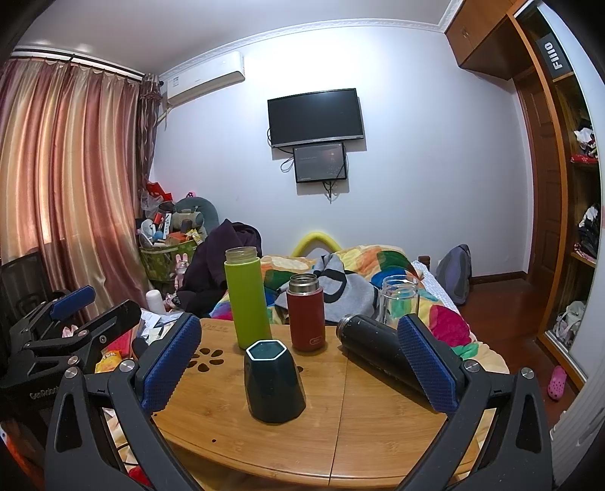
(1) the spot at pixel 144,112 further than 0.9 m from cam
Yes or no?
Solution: yes
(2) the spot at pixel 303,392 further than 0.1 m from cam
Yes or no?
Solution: yes
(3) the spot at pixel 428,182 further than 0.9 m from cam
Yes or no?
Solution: yes
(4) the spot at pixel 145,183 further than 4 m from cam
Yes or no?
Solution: no
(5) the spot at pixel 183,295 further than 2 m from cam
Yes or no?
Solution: no
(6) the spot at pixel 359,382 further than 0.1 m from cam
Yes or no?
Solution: yes
